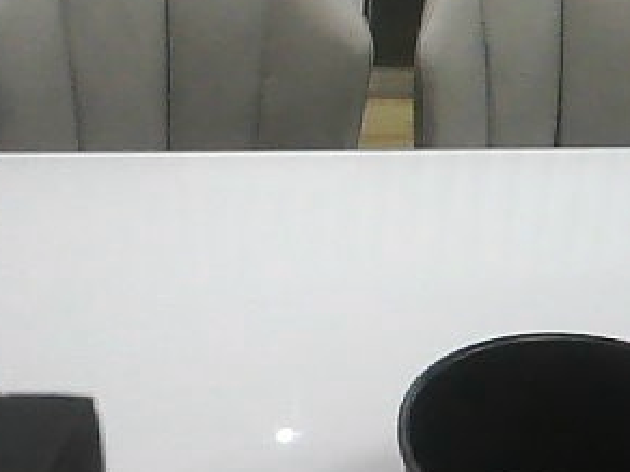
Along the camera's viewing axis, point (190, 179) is 90 centimeters out.
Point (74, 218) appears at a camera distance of 81 centimeters.
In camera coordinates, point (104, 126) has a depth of 136 centimeters.
